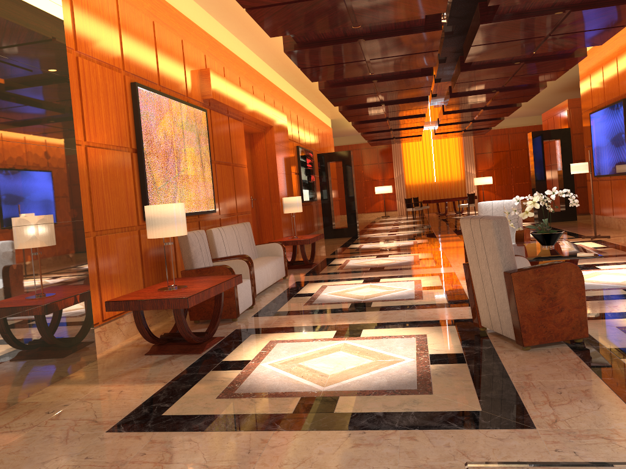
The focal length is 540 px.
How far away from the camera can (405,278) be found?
749 centimetres

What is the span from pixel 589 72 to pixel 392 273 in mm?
7767

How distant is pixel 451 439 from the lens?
2586 mm

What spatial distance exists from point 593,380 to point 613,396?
0.26 m

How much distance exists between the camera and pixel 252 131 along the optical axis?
10.7 m

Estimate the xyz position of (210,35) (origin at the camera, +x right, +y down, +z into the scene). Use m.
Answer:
(-1.57, -2.73, 8.32)

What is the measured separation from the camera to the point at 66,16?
465cm

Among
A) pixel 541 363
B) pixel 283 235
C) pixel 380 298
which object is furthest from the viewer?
pixel 283 235

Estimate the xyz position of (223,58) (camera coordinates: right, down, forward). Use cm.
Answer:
(-145, -250, 876)

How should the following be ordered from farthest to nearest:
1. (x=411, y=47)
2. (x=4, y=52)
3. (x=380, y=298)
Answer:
(x=411, y=47), (x=380, y=298), (x=4, y=52)

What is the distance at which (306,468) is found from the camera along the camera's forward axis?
244 cm

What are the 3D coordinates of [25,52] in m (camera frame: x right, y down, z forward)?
(-2.14, -1.20, 4.03)

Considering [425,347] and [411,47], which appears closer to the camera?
[425,347]

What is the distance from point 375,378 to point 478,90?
10473mm

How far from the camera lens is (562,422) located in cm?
266

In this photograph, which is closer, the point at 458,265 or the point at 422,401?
the point at 422,401

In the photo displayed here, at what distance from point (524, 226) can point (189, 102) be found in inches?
403

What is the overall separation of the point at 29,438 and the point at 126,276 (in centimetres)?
231

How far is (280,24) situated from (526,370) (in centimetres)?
467

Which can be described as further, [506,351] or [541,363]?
[506,351]

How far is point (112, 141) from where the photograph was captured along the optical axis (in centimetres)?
522

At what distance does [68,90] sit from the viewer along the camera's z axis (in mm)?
4513

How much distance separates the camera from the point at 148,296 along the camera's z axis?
438 cm
